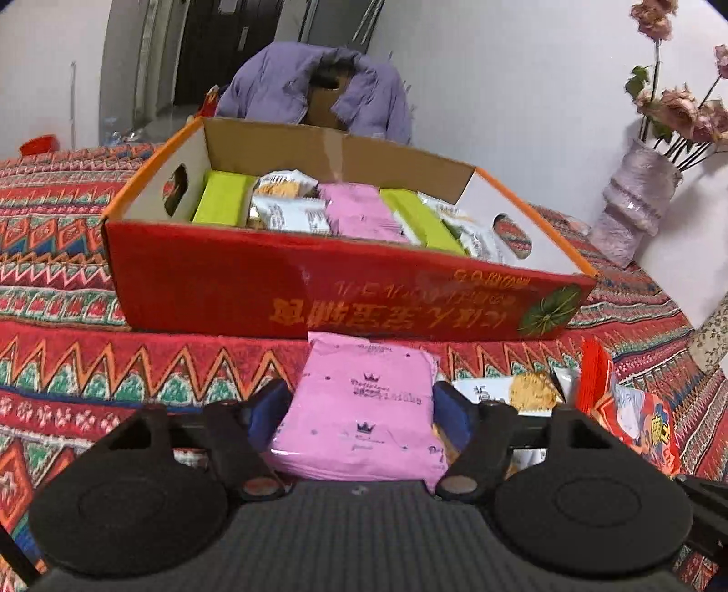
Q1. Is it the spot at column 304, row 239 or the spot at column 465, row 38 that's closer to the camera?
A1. The spot at column 304, row 239

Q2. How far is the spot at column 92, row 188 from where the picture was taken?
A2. 257 mm

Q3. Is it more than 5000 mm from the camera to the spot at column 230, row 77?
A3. No

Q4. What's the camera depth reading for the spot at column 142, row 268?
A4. 137 mm

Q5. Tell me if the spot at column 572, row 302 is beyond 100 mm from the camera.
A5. Yes

